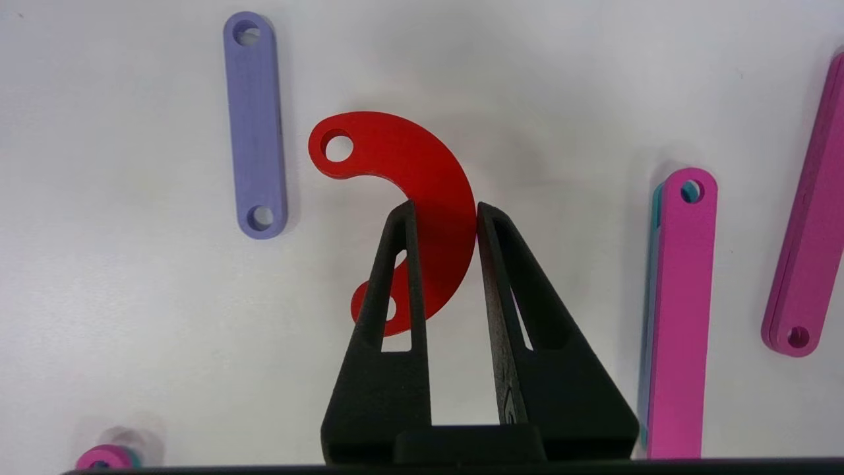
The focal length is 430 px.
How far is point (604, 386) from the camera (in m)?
0.07
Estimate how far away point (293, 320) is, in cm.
17.3
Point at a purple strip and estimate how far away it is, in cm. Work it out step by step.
Location: (253, 125)
Opposite edges: (229, 127), (281, 123)
Span in the image = sqrt((281 - 229)**2 + (127 - 123)**2) = 52 px
True span ~ 2.0 cm
Distance from the camera = focal length * true span / span in the image = 430 * 2.0 / 52 = 16.5 cm
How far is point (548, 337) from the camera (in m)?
0.09
